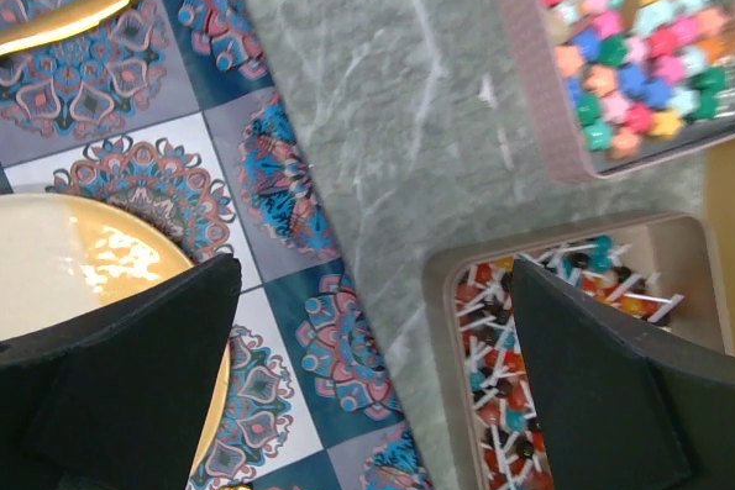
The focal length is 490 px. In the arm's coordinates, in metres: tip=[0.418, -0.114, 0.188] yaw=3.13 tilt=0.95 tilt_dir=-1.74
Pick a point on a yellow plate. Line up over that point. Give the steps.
Yellow plate: pixel (78, 254)
Spot straight below the gripper: (331, 252)
Gap right in the picture ≈ -0.148 m
Gap up in the picture ≈ -0.003 m
Picture right, in the arm's axes = (cos(yaw), sin(yaw)) = (cos(3.13), sin(3.13)) = (-1.000, 0.012)
Picture up, in the arm's axes = (-sin(yaw), cos(yaw)) = (-0.012, -1.000)
Move = gap right × picture right + gap up × picture up = -0.148 × (-1.000, 0.012) + (-0.003) × (-0.012, -1.000) = (0.148, 0.001) m
New position = tip + move = (0.418, -0.114) + (0.148, 0.001) = (0.566, -0.113) m
Distance to move = √(0.148² + 0.001²) = 0.148 m
Lined up before moving (within 0.02 m)? 0.148 ≥ 0.02, so no
